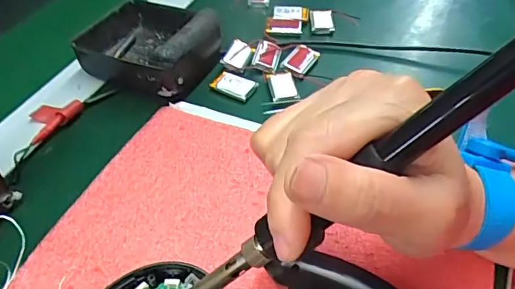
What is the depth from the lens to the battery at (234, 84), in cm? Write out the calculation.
Edge pixels: (214, 79), (252, 94)
True size parallel to the image plane ~ 3.1 cm
Size in pixels = sqrt((252 - 214)**2 + (94 - 79)**2) = 41 px
Focal length ~ 480 px
Distance = focal length * true size / size in pixels = 480 * 3.1 / 41 = 36.3 cm
